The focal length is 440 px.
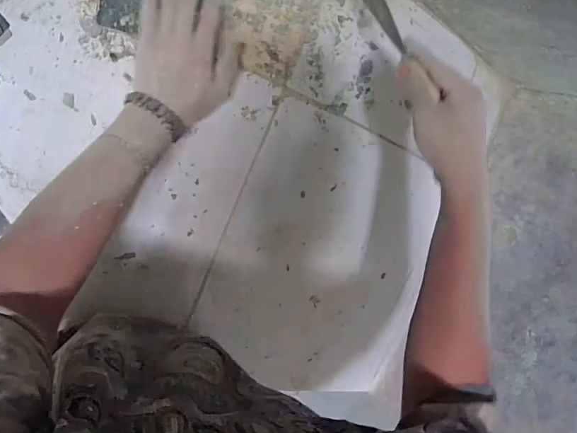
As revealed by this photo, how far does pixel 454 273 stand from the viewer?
1.119 ft

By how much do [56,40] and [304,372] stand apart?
561mm

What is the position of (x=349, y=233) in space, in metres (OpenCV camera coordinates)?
(0.083, 0.024, 0.597)

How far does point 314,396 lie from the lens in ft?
2.431

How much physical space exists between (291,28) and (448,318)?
0.346 meters

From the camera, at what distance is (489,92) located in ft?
2.171

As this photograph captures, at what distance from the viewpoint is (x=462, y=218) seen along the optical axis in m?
0.330

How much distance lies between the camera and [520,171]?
634 millimetres

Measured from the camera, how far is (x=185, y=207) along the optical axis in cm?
47.3

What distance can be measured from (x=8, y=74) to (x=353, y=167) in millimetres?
426

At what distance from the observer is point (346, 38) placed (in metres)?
0.496

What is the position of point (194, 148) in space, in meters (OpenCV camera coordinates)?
(-0.101, -0.072, 0.457)

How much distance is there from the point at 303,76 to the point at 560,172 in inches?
16.78

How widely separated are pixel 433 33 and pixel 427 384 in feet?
1.510

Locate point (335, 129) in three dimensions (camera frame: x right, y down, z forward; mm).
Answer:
(60, -108, 534)

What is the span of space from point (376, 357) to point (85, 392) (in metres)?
0.593

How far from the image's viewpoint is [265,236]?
53.1 centimetres

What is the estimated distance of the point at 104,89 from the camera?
0.391 m
